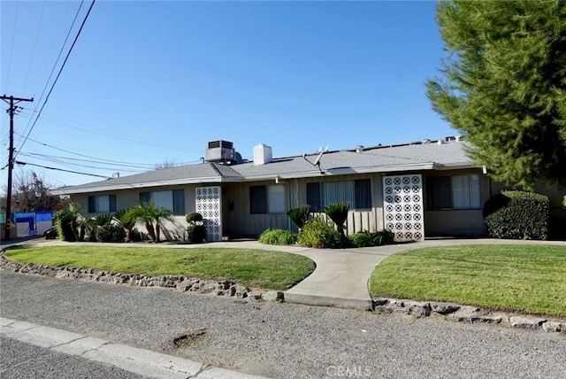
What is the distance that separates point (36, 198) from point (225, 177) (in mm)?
42107

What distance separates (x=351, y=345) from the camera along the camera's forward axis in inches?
181

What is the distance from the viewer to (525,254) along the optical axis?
8727 millimetres

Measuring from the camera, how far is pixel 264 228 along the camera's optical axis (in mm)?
16656

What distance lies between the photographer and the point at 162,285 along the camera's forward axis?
8.29 m

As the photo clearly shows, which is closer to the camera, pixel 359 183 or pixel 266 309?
pixel 266 309

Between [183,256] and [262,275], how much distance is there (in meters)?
3.65

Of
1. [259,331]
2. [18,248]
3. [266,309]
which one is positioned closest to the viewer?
[259,331]

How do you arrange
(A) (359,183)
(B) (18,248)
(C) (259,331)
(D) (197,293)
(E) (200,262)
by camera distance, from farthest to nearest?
(B) (18,248)
(A) (359,183)
(E) (200,262)
(D) (197,293)
(C) (259,331)

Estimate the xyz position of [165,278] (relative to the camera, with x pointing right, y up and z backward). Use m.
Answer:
(-2.49, -1.89, -8.38)

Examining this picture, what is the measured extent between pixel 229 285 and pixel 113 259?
559cm

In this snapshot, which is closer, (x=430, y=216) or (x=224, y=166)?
(x=430, y=216)

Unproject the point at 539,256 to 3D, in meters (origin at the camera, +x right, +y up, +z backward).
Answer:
(5.51, -1.43, -8.45)

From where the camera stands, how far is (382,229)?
544 inches

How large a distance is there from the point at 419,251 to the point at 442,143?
900 centimetres

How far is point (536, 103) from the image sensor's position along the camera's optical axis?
6039 millimetres

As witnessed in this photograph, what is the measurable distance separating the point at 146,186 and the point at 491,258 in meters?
14.3

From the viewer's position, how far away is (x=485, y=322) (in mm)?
5113

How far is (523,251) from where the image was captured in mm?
9117

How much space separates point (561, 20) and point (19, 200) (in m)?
55.3

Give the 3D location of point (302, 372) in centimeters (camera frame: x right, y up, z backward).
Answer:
(20, -186, -400)

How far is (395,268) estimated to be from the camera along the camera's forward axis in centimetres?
773

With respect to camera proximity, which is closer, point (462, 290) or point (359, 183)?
point (462, 290)
